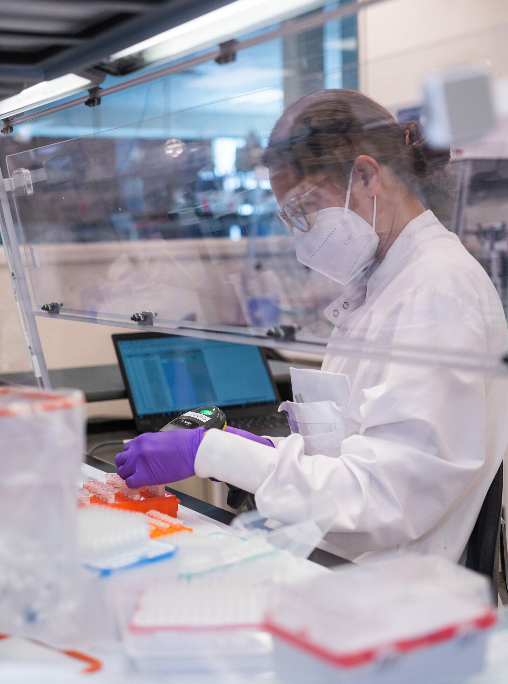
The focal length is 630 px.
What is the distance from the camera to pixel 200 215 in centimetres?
168

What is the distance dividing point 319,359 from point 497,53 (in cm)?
203

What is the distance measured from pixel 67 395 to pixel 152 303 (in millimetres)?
758

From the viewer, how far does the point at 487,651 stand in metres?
0.62

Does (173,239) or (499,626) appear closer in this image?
(499,626)

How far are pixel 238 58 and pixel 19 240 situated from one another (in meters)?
0.81

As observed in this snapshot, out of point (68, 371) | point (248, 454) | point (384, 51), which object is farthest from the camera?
point (68, 371)

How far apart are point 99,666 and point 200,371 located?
156 cm

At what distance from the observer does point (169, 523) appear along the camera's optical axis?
1.03 metres

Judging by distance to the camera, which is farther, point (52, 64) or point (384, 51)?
point (384, 51)

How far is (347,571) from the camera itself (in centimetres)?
72

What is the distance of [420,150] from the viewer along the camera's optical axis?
1272mm

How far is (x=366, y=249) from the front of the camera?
1.34 m

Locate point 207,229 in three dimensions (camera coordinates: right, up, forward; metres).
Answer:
(-0.12, 0.30, 1.66)

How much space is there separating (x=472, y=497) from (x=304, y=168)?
754mm

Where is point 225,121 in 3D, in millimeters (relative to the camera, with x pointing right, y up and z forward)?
(-68, 536, 1536)

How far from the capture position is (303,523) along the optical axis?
0.97 metres

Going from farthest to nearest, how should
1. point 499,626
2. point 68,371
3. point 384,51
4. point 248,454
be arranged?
1. point 68,371
2. point 384,51
3. point 248,454
4. point 499,626

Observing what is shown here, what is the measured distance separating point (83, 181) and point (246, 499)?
0.89 meters

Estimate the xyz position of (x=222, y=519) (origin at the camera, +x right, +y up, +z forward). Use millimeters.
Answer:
(-61, -343, 1222)

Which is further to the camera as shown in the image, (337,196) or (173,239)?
(173,239)

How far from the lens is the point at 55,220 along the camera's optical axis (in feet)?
5.50

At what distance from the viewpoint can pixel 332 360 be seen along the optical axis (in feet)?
5.01
